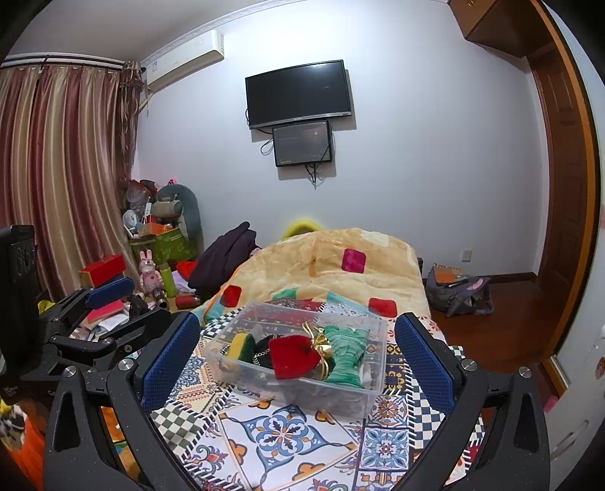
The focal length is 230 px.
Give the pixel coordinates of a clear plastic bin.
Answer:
[342, 397]

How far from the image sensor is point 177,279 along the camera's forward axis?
1.22 m

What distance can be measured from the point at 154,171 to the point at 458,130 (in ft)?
8.60

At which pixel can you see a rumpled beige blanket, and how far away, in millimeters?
(333, 260), 845 millimeters

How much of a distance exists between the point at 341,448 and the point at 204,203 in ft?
6.42

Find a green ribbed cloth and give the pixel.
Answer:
(346, 357)

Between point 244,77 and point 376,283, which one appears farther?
point 244,77

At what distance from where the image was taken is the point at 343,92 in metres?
1.27

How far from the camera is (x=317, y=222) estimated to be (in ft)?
5.55

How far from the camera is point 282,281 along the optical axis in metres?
0.84

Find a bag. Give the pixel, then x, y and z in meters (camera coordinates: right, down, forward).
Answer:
(458, 295), at (0.999, 0.274, 1.165)

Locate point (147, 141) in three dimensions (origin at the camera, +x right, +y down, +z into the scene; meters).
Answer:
(-1.472, -1.085, 1.803)

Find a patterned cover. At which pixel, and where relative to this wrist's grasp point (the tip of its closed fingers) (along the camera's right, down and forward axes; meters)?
(287, 434), offset (-0.011, 0.208, 0.110)

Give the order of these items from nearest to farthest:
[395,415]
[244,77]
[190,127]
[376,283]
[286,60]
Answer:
[395,415] → [376,283] → [286,60] → [244,77] → [190,127]

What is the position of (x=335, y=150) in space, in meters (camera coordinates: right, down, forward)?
(0.278, -0.687, 1.486)

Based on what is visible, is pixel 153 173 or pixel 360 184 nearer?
pixel 360 184

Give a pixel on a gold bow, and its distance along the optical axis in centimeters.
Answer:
[322,345], 28.7 centimeters

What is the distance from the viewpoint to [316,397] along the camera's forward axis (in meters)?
0.26

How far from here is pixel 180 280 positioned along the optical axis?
121.0cm

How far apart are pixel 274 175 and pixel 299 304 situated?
1.27m

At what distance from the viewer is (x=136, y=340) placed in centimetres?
10.3

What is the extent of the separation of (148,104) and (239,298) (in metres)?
2.29

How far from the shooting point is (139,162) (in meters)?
1.90
